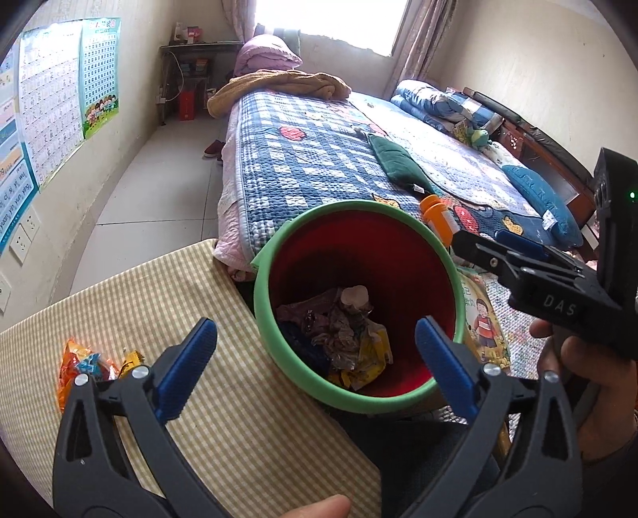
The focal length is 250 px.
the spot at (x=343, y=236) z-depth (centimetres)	35
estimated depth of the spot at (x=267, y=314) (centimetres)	20
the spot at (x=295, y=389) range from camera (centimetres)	25
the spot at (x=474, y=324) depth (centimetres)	42
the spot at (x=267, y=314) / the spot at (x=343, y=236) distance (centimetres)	18
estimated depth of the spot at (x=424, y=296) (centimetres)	33
